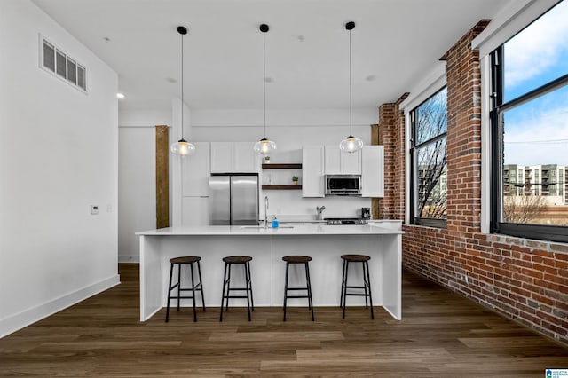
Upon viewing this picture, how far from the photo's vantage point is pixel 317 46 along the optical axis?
379cm

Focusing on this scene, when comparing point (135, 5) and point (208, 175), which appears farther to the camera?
point (208, 175)

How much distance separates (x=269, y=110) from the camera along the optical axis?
6344mm

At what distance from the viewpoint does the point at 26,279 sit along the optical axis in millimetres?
2891

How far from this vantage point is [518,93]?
304 centimetres

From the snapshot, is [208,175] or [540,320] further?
[208,175]

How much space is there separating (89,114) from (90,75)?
503mm

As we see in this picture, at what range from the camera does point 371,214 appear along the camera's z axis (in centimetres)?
621

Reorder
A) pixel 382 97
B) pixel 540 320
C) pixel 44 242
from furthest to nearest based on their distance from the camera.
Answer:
1. pixel 382 97
2. pixel 44 242
3. pixel 540 320

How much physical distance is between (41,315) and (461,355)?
385cm

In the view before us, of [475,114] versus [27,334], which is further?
[475,114]

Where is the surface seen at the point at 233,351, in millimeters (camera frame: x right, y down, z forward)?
(-395, 1282, 2402)

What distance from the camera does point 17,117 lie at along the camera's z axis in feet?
9.27

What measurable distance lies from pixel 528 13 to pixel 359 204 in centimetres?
404

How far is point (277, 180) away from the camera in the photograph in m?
6.25

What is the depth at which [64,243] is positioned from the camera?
11.2ft

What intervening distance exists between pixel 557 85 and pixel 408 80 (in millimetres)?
2501

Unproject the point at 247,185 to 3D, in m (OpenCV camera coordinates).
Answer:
(-0.70, -0.06, 5.82)

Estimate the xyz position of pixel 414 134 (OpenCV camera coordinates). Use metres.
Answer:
(2.38, -1.00, 5.58)

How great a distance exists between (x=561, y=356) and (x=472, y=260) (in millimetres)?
1277

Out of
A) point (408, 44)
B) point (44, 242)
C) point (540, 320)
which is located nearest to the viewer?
point (540, 320)

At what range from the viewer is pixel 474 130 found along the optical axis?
3.46 m

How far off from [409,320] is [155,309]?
265cm
